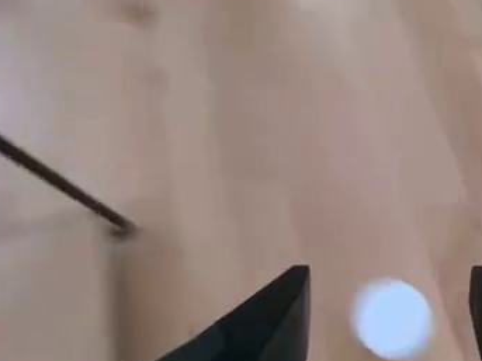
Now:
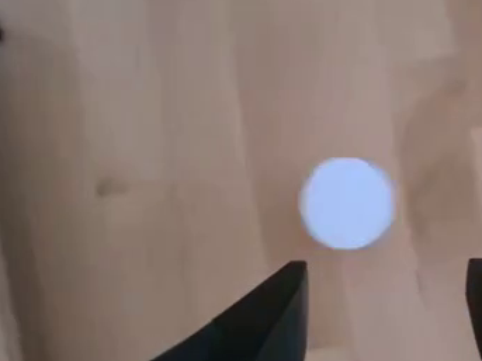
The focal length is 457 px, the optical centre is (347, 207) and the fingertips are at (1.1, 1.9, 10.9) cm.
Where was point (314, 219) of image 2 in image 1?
[366, 331]
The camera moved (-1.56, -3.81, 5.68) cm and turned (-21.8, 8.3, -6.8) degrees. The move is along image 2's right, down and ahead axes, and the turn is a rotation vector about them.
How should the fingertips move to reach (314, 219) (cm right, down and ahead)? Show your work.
Same point in image 1: (366, 331)
Lens distortion: small
Corrected for the turn = (366, 331) rotated by (21.8, -8.3, 6.8) degrees = (295, 152)
Disparity in y = 152 − 219 = -67 px
Pixels from centre = 152 − 207 = -55 px
Depth = (focal length × move down − pixels from centre × move ahead) ÷ disparity = (457 × (-3.81) − (-55) × 5.68) ÷ (-67) = (-1741.17 − (-312.4)) ÷ (-67) = -1428.77 ÷ (-67) = 21.3 cm
Right of the camera = (x − centre x) × depth ÷ focal length = (314 − 347) × 21.3 ÷ 457 = -1.5 cm
Down from the camera = (y − centre y) × depth ÷ focal length = (219 − 207) × 21.3 ÷ 457 = 0.6 cm
From the fingertips = (right, down, depth) − fingertips = (-1.5, 0.6, 21.3) − (1.1, 1.9, 10.9) = (-2.6, -1.3, 10.4) cm
Between the fingers? no
